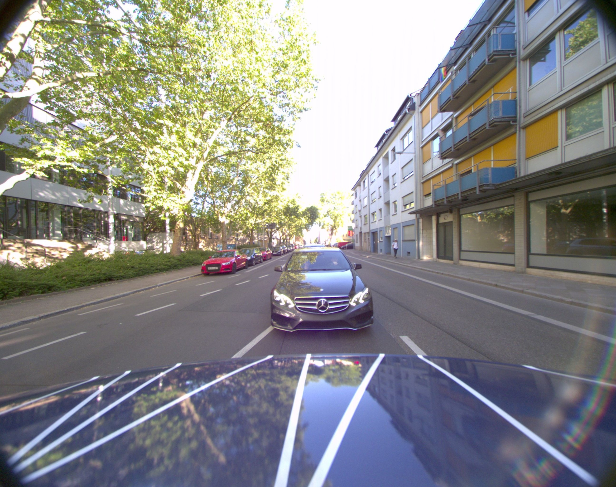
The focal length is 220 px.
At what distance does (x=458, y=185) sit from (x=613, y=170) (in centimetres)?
482

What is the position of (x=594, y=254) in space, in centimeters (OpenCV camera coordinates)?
(1673, 52, 1270)

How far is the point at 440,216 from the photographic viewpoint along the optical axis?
1480 cm

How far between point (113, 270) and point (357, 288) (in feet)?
37.3

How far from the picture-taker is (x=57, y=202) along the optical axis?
60.1 ft

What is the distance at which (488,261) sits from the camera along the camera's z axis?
423 inches

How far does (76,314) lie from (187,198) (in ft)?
34.4

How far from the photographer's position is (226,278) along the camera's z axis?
11.6 m

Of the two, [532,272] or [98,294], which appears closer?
[98,294]

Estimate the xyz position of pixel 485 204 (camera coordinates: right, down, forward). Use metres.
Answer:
(8.81, -2.07, 10.81)

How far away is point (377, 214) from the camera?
28.8 metres

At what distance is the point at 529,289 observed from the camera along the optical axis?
6.99 metres

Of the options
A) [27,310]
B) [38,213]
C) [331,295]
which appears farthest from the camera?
[38,213]

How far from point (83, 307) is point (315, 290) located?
746 cm

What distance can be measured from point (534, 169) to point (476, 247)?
5398 mm

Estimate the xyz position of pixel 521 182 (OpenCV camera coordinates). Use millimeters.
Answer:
(7748, -2298, 7912)

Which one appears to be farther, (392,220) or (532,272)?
(392,220)

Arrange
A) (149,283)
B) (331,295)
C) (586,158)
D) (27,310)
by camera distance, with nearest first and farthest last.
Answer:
(331,295), (27,310), (586,158), (149,283)

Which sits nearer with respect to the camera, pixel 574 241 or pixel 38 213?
pixel 574 241

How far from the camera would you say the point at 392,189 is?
22.9m

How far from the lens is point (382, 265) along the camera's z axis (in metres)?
16.1

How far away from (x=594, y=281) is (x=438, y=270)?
557 centimetres

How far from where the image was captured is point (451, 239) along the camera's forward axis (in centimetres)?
1359
